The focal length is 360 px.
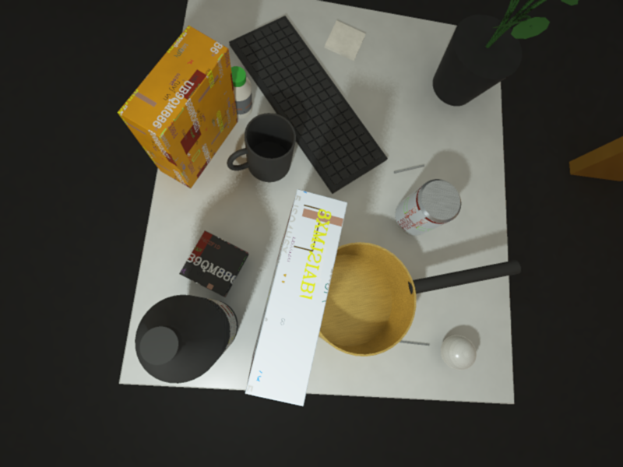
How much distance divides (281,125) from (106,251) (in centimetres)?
108.0

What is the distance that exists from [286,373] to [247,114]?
0.499 meters

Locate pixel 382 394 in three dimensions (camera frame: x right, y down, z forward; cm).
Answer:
(12.1, 27.3, 60.9)

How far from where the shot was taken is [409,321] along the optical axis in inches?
21.64

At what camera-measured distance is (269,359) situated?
0.329 metres

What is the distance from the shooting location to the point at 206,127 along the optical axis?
0.556 m

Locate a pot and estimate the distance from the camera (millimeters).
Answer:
(382, 297), 639 millimeters

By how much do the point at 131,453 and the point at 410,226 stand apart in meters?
1.262

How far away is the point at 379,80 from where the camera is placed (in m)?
0.735

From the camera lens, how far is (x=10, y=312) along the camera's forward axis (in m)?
1.275

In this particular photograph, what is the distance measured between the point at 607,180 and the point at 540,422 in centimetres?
117.1

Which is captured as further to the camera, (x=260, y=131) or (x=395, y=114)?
(x=395, y=114)

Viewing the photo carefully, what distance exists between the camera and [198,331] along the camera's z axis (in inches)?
13.33

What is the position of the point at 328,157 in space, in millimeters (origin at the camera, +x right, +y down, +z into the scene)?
(31, -141, 666)

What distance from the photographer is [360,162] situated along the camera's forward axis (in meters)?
0.673

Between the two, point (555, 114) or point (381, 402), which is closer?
point (381, 402)

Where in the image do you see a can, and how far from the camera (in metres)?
[428,207], 0.571 metres

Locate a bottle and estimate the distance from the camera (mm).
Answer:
[241,92], 603 mm

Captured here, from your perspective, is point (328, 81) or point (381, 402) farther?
point (381, 402)

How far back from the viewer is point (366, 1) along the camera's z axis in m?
1.761
